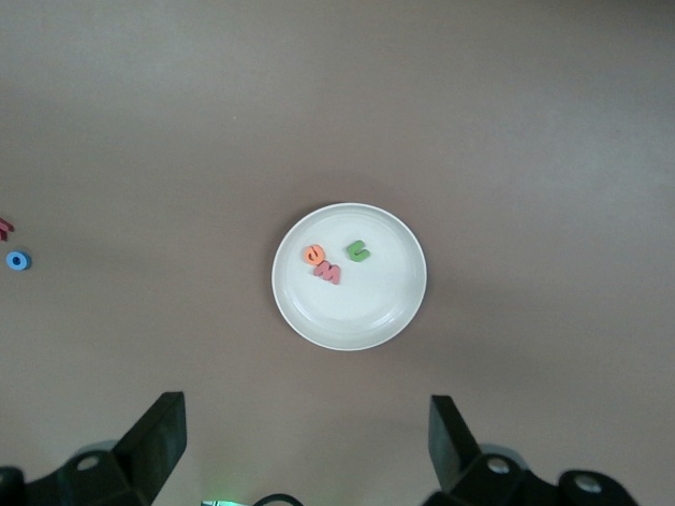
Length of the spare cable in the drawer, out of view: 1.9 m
[request] Depth check: is the surface at column 378, row 401 in front of the surface at column 161, row 418 from the camera's point of view? Return JSON.
[reply] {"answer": false}
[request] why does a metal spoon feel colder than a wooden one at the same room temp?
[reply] Metal conducts heat away from your hand faster than wood does.
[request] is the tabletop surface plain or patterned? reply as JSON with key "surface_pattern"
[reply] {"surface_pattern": "plain"}
[request] Who's farther from the camera here, the surface at column 229, row 476 or the surface at column 531, row 70? Return JSON.
[reply] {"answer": "surface at column 229, row 476"}
[request] From the camera, how far is the beige plate located at column 368, row 305 (centimeters)? Return JSON.
[reply] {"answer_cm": 56}
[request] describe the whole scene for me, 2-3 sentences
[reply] A round white plate sits on a plain grey-beige surface with three small colored letter pieces on it: orange, pinkish-red and green. A blue ring-shaped piece and a partly cut-off red piece lie at the left edge. Two black gripper fingers reach in from the bottom, with a bit of a dark curved object between them at the frame edge.
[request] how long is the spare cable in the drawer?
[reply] 1.9 m
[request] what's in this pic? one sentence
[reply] A top-down view of a white plate holding a few small colorful letters, with black gripper fingers at the bottom of the frame.
[request] The surface at column 200, row 461 or the surface at column 116, row 152: which one is farther away from the camera? Return JSON.
[reply] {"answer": "surface at column 200, row 461"}
